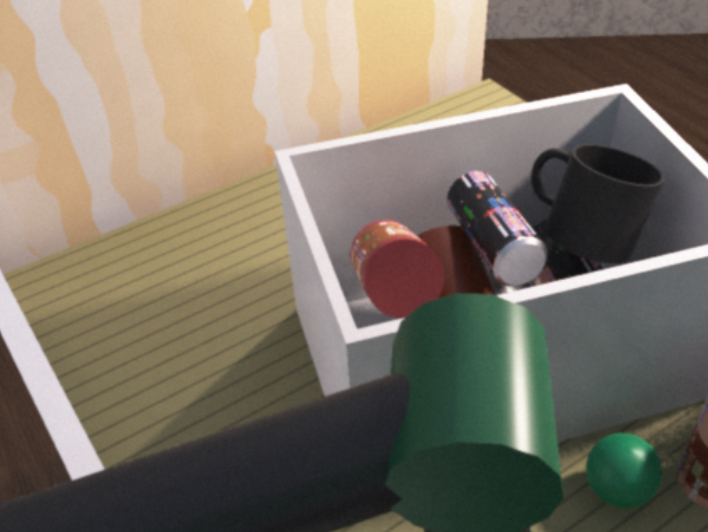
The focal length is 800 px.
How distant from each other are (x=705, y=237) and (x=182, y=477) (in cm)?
58.4

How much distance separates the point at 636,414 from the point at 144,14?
27.66 inches

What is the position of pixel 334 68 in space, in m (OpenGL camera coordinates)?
(-0.027, 0.279, -1.141)

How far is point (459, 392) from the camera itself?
1.079 ft

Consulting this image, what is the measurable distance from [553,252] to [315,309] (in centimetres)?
26.1

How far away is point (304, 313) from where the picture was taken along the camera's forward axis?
0.853 m

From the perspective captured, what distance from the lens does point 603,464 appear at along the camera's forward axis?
27.33 inches

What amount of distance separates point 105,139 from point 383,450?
0.778 metres

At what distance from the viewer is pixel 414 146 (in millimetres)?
806

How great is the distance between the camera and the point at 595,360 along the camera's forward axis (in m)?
0.702

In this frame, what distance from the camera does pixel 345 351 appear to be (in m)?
0.606

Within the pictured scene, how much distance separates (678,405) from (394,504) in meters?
0.550

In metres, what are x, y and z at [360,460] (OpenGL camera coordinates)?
(0.003, -0.082, -0.335)

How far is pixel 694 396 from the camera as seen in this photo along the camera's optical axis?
797 millimetres

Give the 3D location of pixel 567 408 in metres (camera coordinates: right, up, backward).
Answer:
(0.201, -0.134, -0.741)

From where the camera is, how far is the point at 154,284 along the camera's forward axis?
969 millimetres

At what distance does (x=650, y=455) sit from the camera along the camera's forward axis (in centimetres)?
69.2
